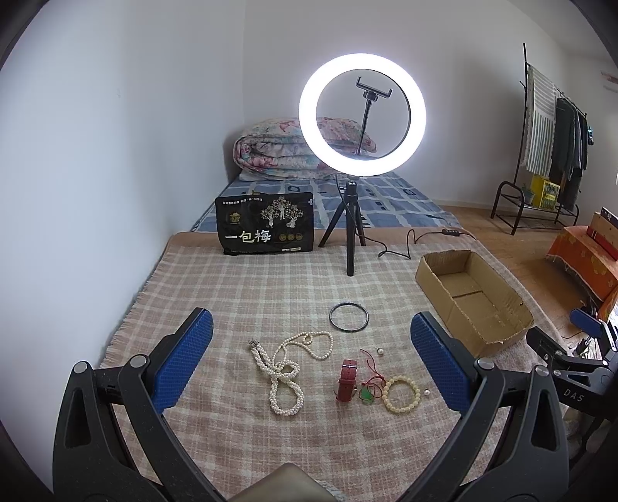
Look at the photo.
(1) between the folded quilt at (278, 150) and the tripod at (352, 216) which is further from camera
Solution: The folded quilt.
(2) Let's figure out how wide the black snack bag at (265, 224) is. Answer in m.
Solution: ~0.147m.
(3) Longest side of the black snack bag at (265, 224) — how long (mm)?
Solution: ~237mm.
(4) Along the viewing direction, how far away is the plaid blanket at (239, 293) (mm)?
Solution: ~459mm.
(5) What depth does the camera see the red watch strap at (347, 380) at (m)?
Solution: ~0.256m.
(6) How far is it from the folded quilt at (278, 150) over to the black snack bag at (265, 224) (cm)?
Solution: ~72.1cm.
